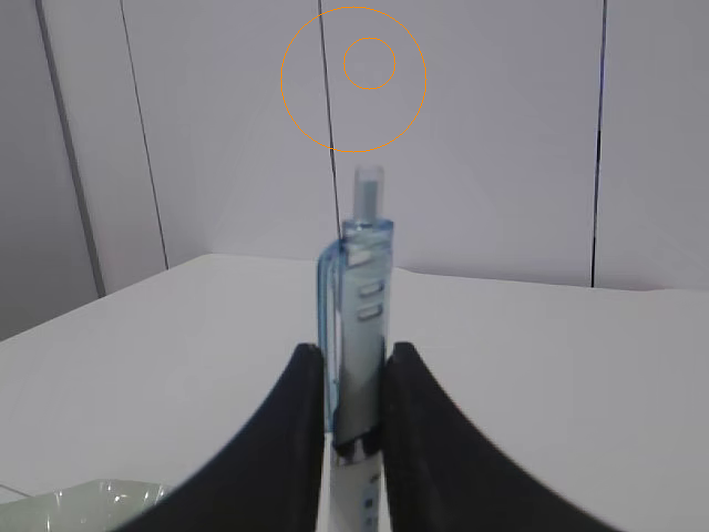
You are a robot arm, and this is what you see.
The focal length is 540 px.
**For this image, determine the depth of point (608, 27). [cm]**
approx. 68.5 cm

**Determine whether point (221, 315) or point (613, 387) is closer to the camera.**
point (613, 387)

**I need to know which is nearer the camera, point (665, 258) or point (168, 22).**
point (665, 258)

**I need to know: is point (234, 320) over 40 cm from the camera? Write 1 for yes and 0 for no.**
1

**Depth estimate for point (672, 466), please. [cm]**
approx. 40.4 cm

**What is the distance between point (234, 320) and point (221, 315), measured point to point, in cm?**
approx. 3.5 cm

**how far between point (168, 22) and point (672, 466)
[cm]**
approx. 93.9 cm

